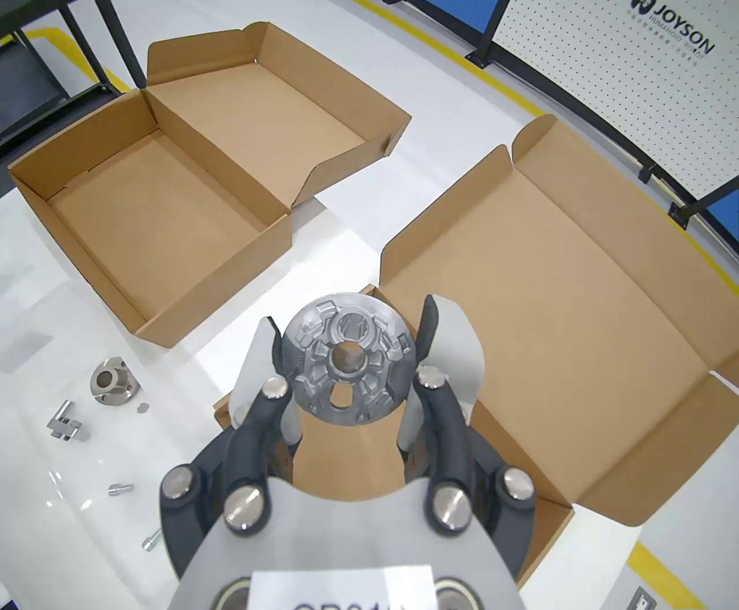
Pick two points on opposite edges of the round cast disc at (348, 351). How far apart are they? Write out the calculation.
Real size ≈ 5.4 cm
Edge pixels: (343, 293), (355, 424)
Size in pixels = √((355 − 343)² + (424 − 293)²) = 132 px
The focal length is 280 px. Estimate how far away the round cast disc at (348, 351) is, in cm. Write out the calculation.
Distance = focal length × real size ÷ size in pixels = 280 × 5.4 ÷ 132 = 11.5 cm
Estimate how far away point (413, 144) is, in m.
1.234
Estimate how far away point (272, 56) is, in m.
0.453
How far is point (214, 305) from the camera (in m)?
0.340
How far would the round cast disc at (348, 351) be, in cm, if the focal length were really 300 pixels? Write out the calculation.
Distance = focal length × real size ÷ size in pixels = 300 × 5.4 ÷ 132 = 12.3 cm
